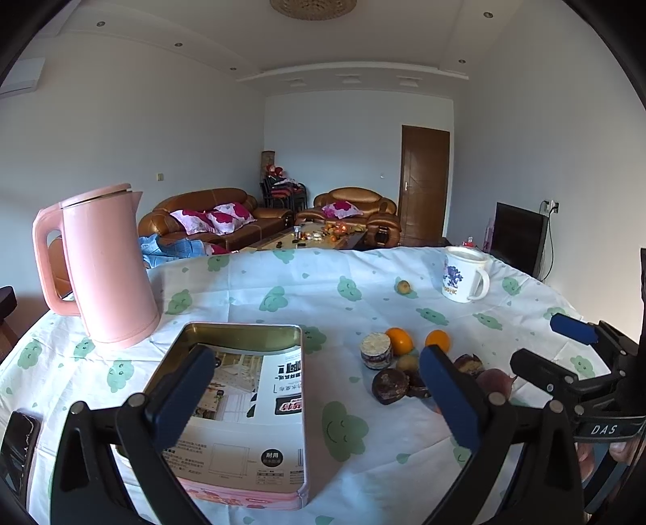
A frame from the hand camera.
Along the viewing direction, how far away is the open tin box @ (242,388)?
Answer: 0.24 metres.
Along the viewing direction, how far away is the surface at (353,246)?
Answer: 2.07 metres.
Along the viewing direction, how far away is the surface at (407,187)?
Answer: 3.98 metres.
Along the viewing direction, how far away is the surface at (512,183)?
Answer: 1.59 metres.
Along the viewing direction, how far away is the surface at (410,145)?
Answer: 3.69 metres.
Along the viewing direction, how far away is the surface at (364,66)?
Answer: 2.61 metres.
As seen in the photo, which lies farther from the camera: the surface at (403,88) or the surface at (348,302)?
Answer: The surface at (403,88).
